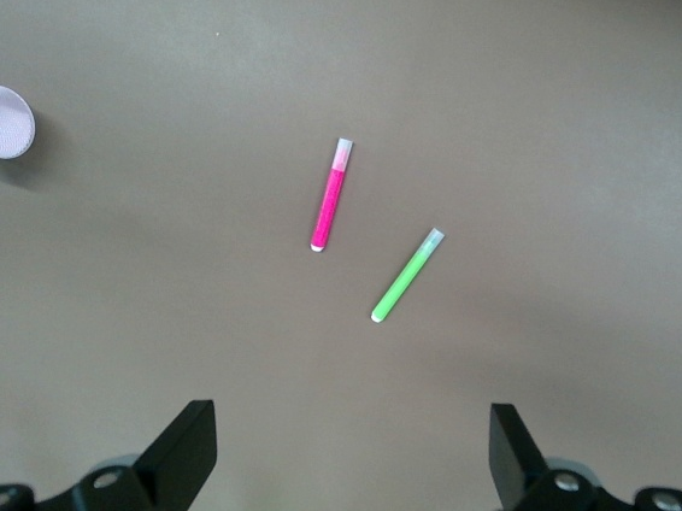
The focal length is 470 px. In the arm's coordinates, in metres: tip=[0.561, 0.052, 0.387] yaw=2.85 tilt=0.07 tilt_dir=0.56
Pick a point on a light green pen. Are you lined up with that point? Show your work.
Light green pen: at (429, 244)
Spot straight below the gripper: (391, 240)
Gap right in the image: about 0.044 m
Gap up in the image: about -0.004 m
Image right, in the arm's axes = (cos(yaw), sin(yaw)) = (cos(2.85), sin(2.85)) = (-0.958, 0.287)
Image up, in the arm's axes = (-sin(yaw), cos(yaw)) = (-0.287, -0.958)
Move = gap right * image right + gap up * image up = 0.044 * (-0.958, 0.287) + (-0.004) * (-0.287, -0.958) = (-0.041, 0.016) m
New position = tip + move = (0.561, 0.052) + (-0.041, 0.016) = (0.520, 0.068) m
Distance to move = sqrt((-0.041)^2 + 0.016^2) = 0.044 m
Lined up (within 0.02 m)? 0.044 >= 0.02, so no
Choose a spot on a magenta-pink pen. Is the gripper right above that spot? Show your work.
Magenta-pink pen: at (319, 238)
Spot straight below the gripper: (391, 240)
Gap right in the image: about -0.083 m
Gap up in the image: about 0.003 m
Image right, in the arm's axes = (cos(yaw), sin(yaw)) = (cos(2.85), sin(2.85)) = (-0.958, 0.287)
Image up, in the arm's axes = (-sin(yaw), cos(yaw)) = (-0.287, -0.958)
Move = gap right * image right + gap up * image up = -0.083 * (-0.958, 0.287) + 0.003 * (-0.287, -0.958) = (0.079, -0.027) m
New position = tip + move = (0.561, 0.052) + (0.079, -0.027) = (0.640, 0.025) m
Distance to move = sqrt(0.079^2 + (-0.027)^2) = 0.083 m
Lined up (within 0.02 m)? 0.083 >= 0.02, so no
